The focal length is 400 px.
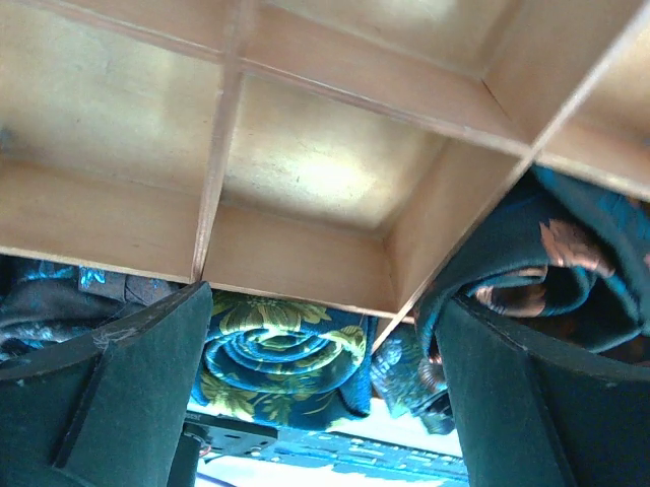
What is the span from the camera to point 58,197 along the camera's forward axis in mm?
149

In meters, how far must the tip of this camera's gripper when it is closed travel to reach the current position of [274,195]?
0.045

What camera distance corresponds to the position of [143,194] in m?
0.159

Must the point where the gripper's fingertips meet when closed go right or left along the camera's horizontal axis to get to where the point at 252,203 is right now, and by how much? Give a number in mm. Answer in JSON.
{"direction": "left", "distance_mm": 28}

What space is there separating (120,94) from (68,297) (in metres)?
0.077

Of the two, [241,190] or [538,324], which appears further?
[241,190]

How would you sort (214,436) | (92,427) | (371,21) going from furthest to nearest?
(214,436)
(371,21)
(92,427)

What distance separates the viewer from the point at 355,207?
0.170 metres

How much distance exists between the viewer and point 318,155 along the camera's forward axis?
5.96 inches

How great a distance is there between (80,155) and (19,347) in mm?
77

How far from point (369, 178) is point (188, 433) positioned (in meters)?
0.300

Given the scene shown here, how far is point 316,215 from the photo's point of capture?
0.568 feet

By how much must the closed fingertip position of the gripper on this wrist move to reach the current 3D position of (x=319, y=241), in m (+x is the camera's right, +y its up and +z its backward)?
(0.000, 0.018, -0.022)

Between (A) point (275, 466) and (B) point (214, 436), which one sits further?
(A) point (275, 466)

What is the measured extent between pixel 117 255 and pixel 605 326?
17.5 centimetres

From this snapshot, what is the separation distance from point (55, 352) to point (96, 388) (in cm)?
1.2

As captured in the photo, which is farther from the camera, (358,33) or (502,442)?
(358,33)

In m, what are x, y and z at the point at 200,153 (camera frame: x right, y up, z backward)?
(-0.048, 0.035, -0.152)

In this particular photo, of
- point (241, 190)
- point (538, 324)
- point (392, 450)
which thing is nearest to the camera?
point (538, 324)

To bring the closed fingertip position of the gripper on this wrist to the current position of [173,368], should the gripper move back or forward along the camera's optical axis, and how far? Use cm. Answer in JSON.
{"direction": "back", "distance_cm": 3.3}

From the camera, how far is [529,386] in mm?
80

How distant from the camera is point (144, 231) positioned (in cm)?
14.7

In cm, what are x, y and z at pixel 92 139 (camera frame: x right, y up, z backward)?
(-8.8, 4.0, -14.9)

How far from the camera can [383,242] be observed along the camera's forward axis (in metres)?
0.181

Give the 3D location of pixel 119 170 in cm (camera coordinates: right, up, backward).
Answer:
(-8.2, 3.0, -15.8)

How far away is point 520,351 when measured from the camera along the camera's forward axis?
0.085m

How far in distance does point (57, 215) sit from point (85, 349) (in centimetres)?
8.5
